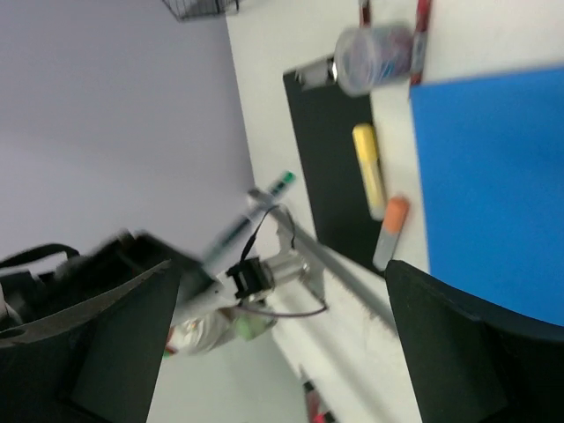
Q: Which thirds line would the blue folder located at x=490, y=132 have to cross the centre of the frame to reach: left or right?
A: left
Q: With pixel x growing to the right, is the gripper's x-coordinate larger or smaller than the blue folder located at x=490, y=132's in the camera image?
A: smaller
